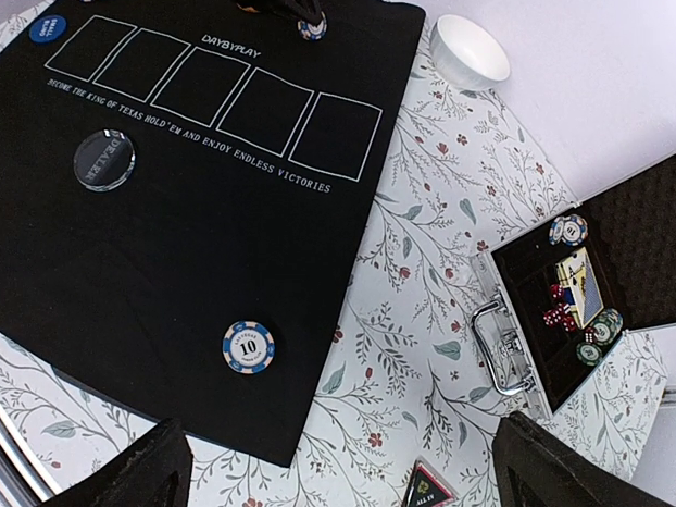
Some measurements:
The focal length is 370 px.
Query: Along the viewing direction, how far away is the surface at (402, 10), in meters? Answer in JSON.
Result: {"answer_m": 0.456}
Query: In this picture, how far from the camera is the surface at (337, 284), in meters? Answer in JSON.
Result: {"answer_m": 0.319}
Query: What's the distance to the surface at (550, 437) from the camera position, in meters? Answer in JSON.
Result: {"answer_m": 0.072}
